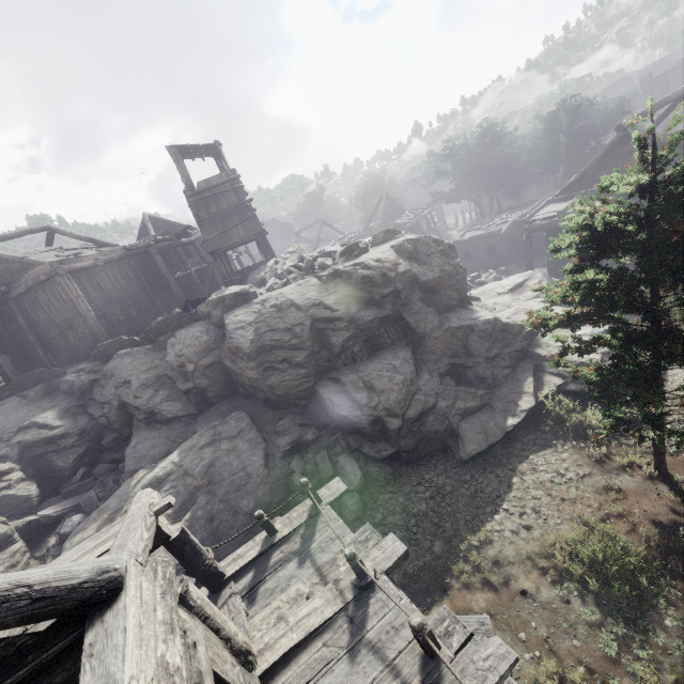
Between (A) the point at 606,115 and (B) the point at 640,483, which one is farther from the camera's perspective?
(A) the point at 606,115

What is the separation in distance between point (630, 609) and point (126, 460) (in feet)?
54.5

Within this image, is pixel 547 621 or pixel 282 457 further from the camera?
pixel 282 457

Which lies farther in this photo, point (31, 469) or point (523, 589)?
point (31, 469)

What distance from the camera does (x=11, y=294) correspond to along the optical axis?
20875 mm

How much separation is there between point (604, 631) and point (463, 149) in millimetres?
46519

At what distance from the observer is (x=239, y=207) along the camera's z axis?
69.7 ft

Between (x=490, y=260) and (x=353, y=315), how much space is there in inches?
840

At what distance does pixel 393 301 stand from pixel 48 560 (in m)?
15.7

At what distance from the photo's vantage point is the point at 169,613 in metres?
3.56

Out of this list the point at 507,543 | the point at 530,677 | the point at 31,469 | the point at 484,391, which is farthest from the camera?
the point at 31,469

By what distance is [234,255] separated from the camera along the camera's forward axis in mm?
31625

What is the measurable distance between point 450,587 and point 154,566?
6670 millimetres

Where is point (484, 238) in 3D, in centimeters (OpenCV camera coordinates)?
(1207, -872, 2892)

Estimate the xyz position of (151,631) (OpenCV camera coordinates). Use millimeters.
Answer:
(-1814, 2749, 3252)

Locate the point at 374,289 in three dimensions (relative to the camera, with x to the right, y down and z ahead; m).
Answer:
(1.26, -2.05, 13.23)

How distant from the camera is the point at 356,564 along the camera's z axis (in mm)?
5602

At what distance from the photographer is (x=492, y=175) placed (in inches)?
1645

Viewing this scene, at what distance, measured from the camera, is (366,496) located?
10953mm

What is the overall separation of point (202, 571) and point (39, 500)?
13314mm

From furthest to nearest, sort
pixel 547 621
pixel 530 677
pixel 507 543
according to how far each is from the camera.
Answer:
1. pixel 507 543
2. pixel 547 621
3. pixel 530 677

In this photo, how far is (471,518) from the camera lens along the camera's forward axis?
9.04m

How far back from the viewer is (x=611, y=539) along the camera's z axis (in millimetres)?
7621
